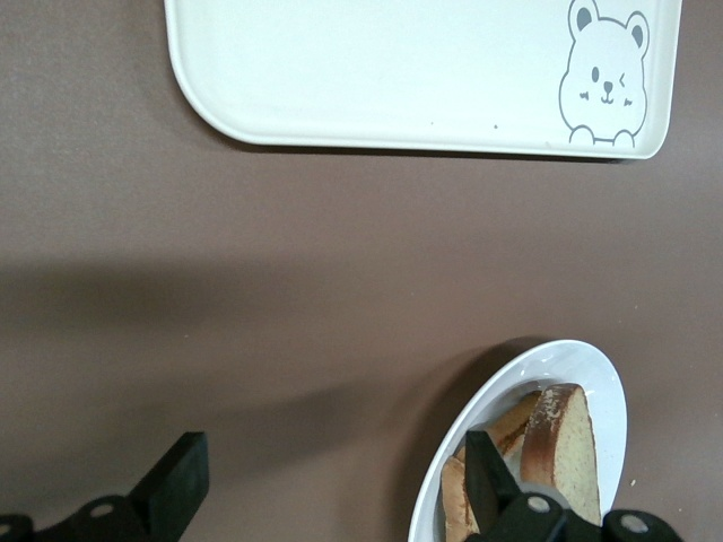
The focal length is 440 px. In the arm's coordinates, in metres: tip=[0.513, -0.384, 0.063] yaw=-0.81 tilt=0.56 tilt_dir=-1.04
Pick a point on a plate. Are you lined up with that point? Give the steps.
Plate: pixel (560, 78)
Spot straight below the gripper: (274, 376)
Error right in the image ≈ 0.214 m
Error up in the image ≈ 0.162 m
Image right, in the arm's axes = (cos(yaw), sin(yaw)) = (cos(-0.81), sin(-0.81)) = (0.689, -0.724)
Image up, in the arm's axes = (-sin(yaw), cos(yaw)) = (0.724, 0.689)
Move = error right · image right + error up · image up = 0.214 · (0.689, -0.724) + 0.162 · (0.724, 0.689) = (0.265, -0.043) m
New position = tip + move = (0.513, -0.384) + (0.265, -0.043) = (0.778, -0.427) m
Length of the move = √(0.265² + (-0.043)²) = 0.268 m
Lined up (within 0.02 m)? 0.268 ≥ 0.02, so no
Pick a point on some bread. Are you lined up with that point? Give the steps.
Bread: pixel (558, 446)
Spot straight below the gripper: (274, 376)
Error right in the image ≈ 0.142 m
Error up in the image ≈ -0.055 m
Image right, in the arm's axes = (cos(yaw), sin(yaw)) = (cos(-0.81), sin(-0.81)) = (0.689, -0.724)
Image up, in the arm's axes = (-sin(yaw), cos(yaw)) = (0.724, 0.689)
Move = error right · image right + error up · image up = 0.142 · (0.689, -0.724) + (-0.055) · (0.724, 0.689) = (0.058, -0.141) m
New position = tip + move = (0.513, -0.384) + (0.058, -0.141) = (0.571, -0.525) m
Length of the move = √(0.058² + (-0.141)²) = 0.152 m
Lined up (within 0.02 m)? 0.152 ≥ 0.02, so no
